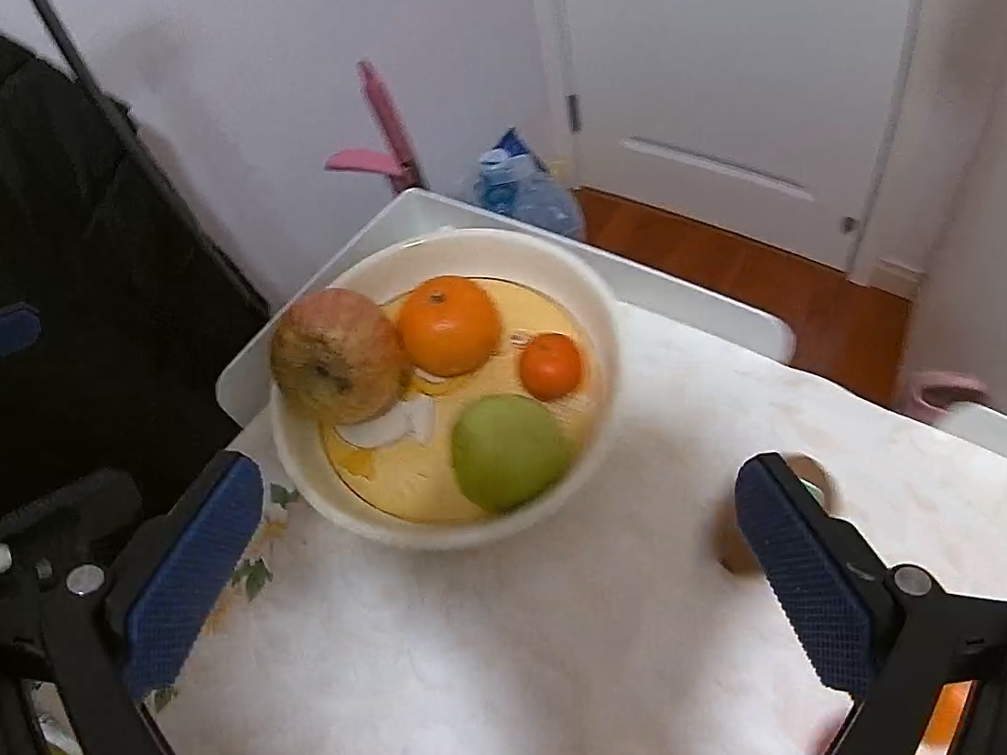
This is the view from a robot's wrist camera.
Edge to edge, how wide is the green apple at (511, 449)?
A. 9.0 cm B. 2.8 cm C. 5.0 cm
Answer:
C
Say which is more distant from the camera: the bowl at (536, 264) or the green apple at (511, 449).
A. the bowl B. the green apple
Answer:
A
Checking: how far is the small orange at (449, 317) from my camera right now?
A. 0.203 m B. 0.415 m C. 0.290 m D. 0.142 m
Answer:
C
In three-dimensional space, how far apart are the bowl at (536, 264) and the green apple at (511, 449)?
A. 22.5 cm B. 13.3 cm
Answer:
B
